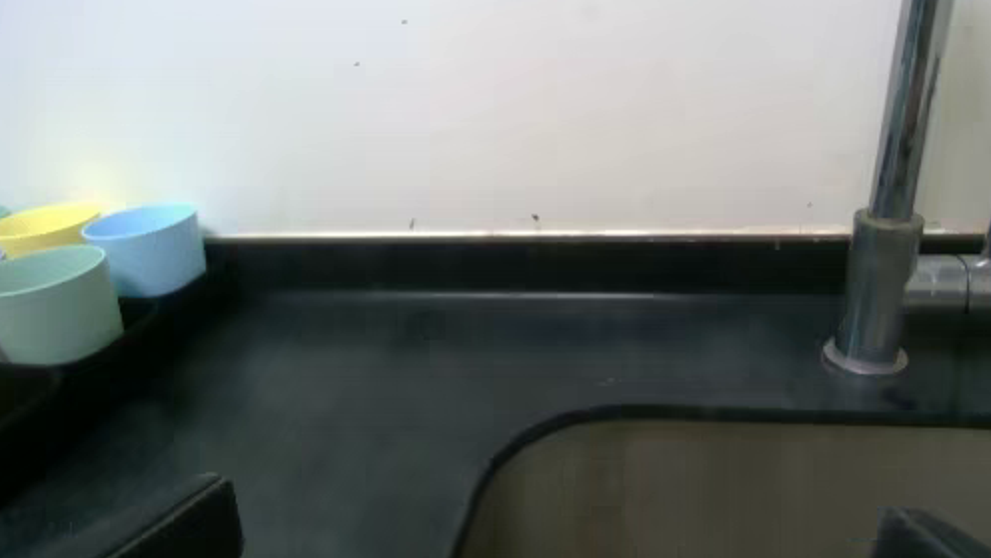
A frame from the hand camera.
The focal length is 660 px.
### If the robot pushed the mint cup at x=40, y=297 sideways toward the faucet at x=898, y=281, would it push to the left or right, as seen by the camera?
right

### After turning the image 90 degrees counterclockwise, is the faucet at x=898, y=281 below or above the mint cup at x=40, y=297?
above

